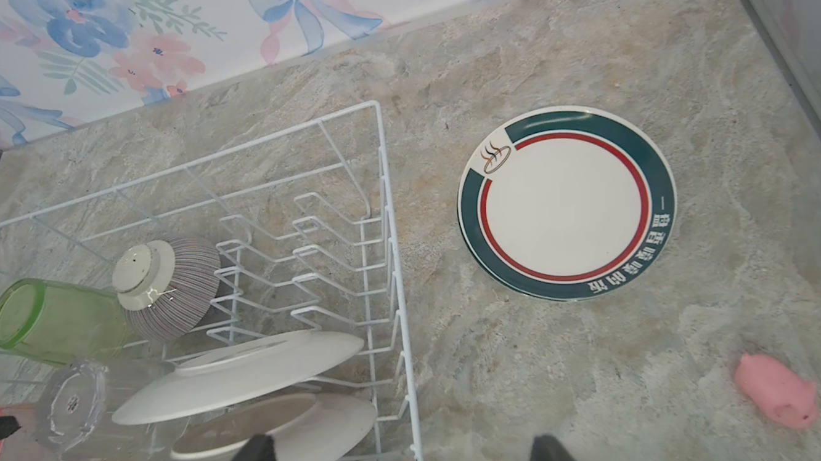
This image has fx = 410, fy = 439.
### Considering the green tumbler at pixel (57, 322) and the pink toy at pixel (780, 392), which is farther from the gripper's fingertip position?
the green tumbler

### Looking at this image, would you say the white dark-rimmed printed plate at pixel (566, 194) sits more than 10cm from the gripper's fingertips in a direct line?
yep

